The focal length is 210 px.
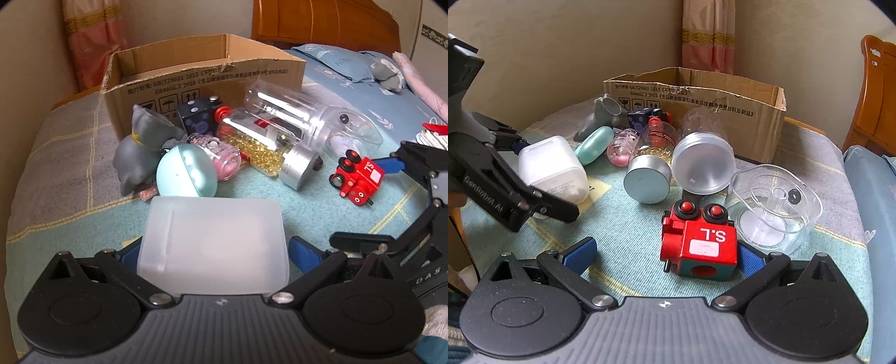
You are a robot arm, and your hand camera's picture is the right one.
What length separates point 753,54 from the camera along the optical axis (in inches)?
34.18

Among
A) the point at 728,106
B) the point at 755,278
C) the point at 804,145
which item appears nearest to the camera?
the point at 755,278

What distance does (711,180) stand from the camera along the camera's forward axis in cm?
17.3

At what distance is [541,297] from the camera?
0.052m

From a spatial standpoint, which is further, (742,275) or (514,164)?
(514,164)

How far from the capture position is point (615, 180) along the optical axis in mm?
218

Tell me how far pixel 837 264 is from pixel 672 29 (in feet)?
3.155

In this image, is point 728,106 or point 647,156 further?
point 728,106

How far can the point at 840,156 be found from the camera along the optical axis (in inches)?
13.04

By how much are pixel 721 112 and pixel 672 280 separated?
18.8 cm

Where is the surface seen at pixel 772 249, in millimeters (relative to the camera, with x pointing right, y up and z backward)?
(88, -47, -152)

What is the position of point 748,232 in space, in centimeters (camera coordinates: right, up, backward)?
(7.1, -3.4, -16.7)

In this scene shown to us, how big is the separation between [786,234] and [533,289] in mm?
188

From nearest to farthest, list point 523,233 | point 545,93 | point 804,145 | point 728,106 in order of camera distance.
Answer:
point 523,233 < point 728,106 < point 804,145 < point 545,93

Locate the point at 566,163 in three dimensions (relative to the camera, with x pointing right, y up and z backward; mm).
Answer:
(-88, 26, -168)

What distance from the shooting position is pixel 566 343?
0.037 m

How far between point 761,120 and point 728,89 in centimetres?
26.2

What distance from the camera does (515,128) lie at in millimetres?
368

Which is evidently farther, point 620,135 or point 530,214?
point 620,135

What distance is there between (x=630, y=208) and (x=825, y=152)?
1.169 feet

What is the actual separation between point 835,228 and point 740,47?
1.118 m

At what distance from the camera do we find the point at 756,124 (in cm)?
21.4

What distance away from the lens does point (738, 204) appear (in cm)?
19.2
